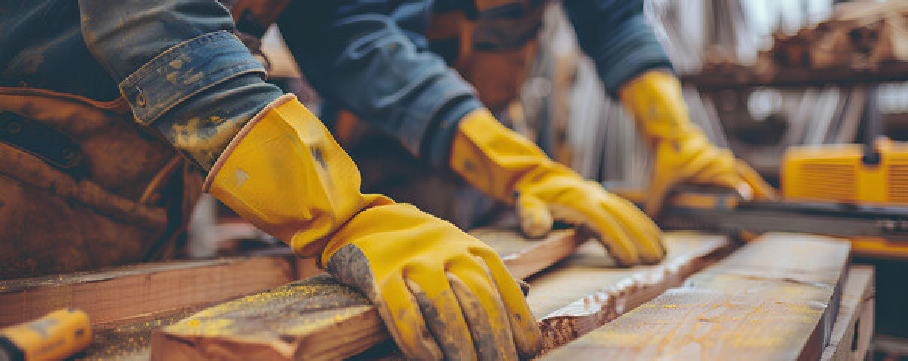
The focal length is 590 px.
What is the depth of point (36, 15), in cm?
48.3
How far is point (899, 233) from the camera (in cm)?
72.4
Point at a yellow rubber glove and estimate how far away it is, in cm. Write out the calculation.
Position in the image: (548, 190)
Endpoints: (455, 136), (663, 254)
Apparent span = sqrt((663 - 455)^2 + (254 - 136)^2) = 239 px
Actual span ≈ 27.0 cm
Depth = focal length * actual span / apparent span = 590 * 27.0 / 239 = 66.7 cm
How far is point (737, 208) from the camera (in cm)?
85.6
